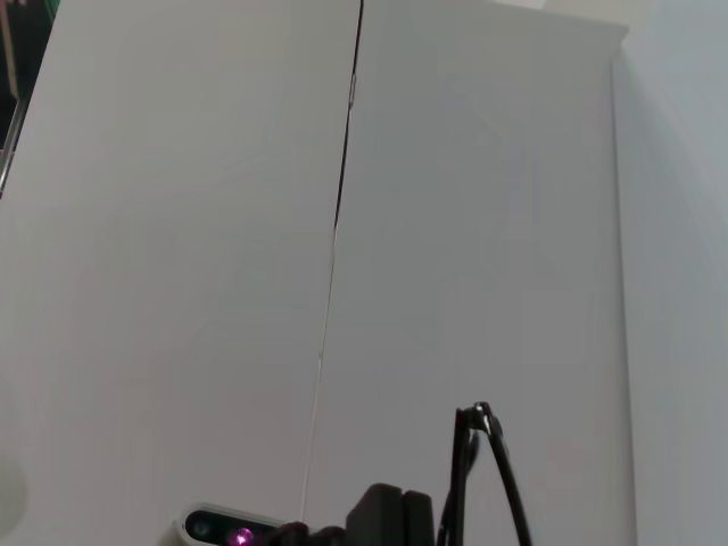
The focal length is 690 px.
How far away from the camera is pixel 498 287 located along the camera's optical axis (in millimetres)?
857

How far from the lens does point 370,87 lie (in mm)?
931

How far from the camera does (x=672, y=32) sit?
2.906 ft

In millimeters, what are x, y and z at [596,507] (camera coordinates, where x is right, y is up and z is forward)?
(253, -262, 781)

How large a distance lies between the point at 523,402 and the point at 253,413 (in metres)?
0.315

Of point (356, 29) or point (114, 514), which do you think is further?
point (356, 29)

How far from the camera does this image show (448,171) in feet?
2.973

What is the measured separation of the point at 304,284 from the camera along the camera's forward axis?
81.8cm

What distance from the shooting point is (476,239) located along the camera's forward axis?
87.6cm

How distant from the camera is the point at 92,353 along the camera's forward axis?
74.8 cm

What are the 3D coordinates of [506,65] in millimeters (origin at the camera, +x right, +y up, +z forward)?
(193, 299, 989)

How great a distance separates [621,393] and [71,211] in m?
0.677

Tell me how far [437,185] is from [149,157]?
35.9cm

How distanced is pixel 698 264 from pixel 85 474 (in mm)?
676

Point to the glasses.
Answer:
[458, 479]

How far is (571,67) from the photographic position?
1.010 meters
